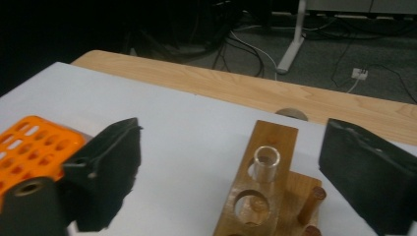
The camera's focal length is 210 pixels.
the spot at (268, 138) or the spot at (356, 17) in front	The spot at (268, 138).
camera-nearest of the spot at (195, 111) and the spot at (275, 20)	The spot at (195, 111).
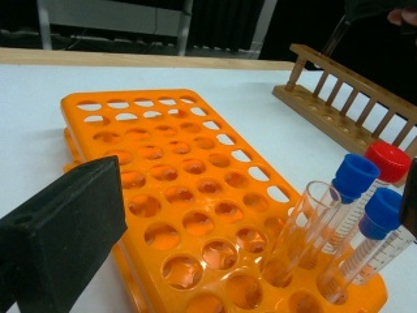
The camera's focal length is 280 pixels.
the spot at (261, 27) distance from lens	2686 millimeters.
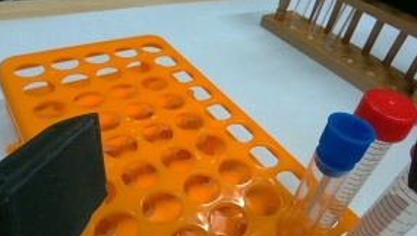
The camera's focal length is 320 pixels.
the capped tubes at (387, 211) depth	123 millimeters.
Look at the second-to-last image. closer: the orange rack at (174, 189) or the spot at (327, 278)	The spot at (327, 278).
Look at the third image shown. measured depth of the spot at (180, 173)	166 millimeters.
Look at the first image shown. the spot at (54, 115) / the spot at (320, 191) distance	420 millimeters.
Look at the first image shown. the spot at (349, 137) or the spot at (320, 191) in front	The spot at (349, 137).
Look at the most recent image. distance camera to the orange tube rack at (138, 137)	182 millimeters.
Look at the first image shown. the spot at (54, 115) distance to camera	375 millimeters.
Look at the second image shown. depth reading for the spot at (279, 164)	313 millimeters.
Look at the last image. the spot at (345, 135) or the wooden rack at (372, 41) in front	The spot at (345, 135).
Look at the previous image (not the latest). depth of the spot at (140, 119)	234 millimeters.
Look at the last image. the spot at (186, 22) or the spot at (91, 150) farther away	The spot at (186, 22).
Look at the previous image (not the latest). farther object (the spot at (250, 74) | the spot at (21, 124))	The spot at (250, 74).
